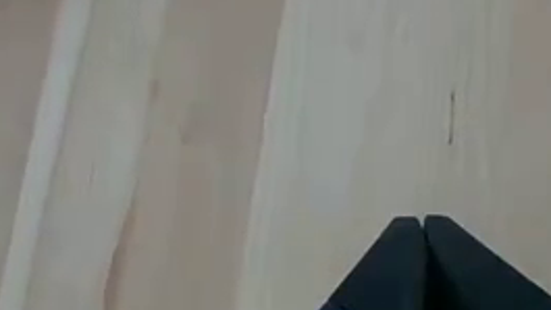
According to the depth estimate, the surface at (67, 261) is 28.1 cm from the camera.
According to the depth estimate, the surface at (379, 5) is 27.2 cm from the camera.
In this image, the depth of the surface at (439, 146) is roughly 26.3 cm.
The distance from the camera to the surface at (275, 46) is 27.7 cm.
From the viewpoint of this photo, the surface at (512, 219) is 25.5 cm away.
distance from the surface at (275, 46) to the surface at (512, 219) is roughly 11.8 cm
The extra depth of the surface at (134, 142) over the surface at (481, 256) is 19.4 cm.
